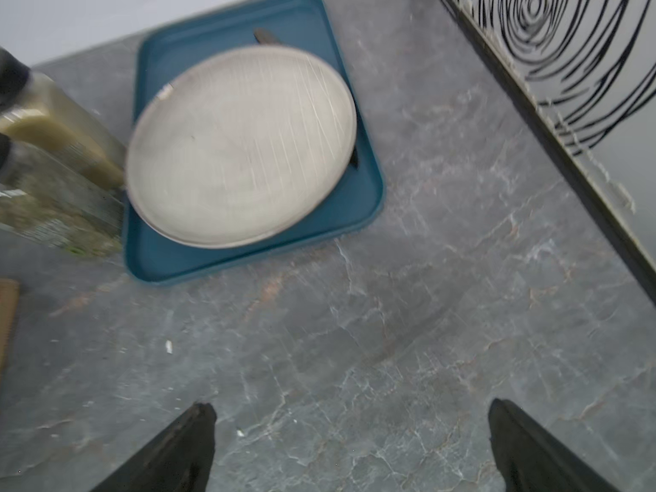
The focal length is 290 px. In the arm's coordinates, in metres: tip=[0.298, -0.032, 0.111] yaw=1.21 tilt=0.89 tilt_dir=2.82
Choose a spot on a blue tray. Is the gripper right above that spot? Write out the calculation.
Blue tray: pixel (161, 262)
Where the gripper would land: (363, 405)
Error right in the picture: about -0.167 m
Error up in the picture: about 0.099 m
Picture right, in the arm's axes = (cos(yaw), sin(yaw)) = (cos(1.21), sin(1.21)) = (0.353, 0.936)
Picture up, in the arm's axes = (-sin(yaw), cos(yaw)) = (-0.936, 0.353)
Move = error right * picture right + error up * picture up = -0.167 * (0.353, 0.936) + 0.099 * (-0.936, 0.353) = (-0.152, -0.121) m
Target = tip + move = (0.298, -0.032) + (-0.152, -0.121) = (0.146, -0.153) m
Distance to move = sqrt((-0.152)^2 + (-0.121)^2) = 0.194 m
Lined up (within 0.02 m)? 0.194 >= 0.02, so no
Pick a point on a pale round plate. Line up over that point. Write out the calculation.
Pale round plate: pixel (243, 139)
Where the gripper would land: (363, 405)
Error right in the picture: about -0.110 m
Error up in the picture: about 0.209 m
Picture right, in the arm's axes = (cos(yaw), sin(yaw)) = (cos(1.21), sin(1.21)) = (0.353, 0.936)
Picture up, in the arm's axes = (-sin(yaw), cos(yaw)) = (-0.936, 0.353)
Move = error right * picture right + error up * picture up = -0.110 * (0.353, 0.936) + 0.209 * (-0.936, 0.353) = (-0.234, -0.029) m
Target = tip + move = (0.298, -0.032) + (-0.234, -0.029) = (0.064, -0.061) m
Distance to move = sqrt((-0.234)^2 + (-0.029)^2) = 0.236 m
Lined up already (within 0.02 m)? 0.236 >= 0.02, so no
